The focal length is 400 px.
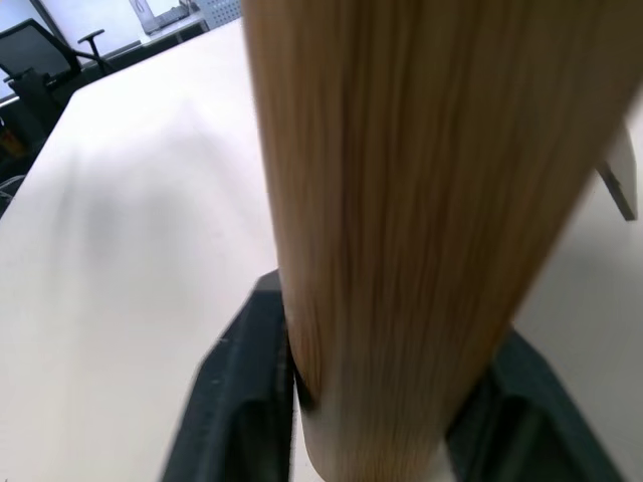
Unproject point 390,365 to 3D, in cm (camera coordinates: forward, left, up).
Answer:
(5.6, -1.0, -1.8)

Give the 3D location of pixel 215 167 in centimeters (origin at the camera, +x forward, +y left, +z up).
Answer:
(25.5, 6.6, 4.7)

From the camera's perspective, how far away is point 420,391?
0.059 meters

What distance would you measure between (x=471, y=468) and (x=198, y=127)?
1.019 ft

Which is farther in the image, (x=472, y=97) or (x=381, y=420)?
(x=381, y=420)

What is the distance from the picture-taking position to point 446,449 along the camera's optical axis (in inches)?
2.95

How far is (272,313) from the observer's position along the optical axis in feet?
0.221

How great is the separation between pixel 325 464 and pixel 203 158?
0.226 meters

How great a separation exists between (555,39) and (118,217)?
0.846ft

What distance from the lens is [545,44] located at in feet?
0.113

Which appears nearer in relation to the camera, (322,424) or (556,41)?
(556,41)

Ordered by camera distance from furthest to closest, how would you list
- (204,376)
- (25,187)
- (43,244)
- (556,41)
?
(25,187)
(43,244)
(204,376)
(556,41)

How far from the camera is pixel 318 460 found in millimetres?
81

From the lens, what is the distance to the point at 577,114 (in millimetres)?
38

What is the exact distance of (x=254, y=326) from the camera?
2.56 inches

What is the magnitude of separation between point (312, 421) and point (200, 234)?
0.477 ft

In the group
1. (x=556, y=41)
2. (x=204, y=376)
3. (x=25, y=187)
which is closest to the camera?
(x=556, y=41)

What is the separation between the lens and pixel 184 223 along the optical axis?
0.700 ft

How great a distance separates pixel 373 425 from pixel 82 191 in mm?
307

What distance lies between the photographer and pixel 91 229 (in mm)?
248

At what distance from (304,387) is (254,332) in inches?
0.49

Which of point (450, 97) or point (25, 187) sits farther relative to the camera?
point (25, 187)

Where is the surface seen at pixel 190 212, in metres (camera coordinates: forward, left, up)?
(0.219, 0.071, 0.015)
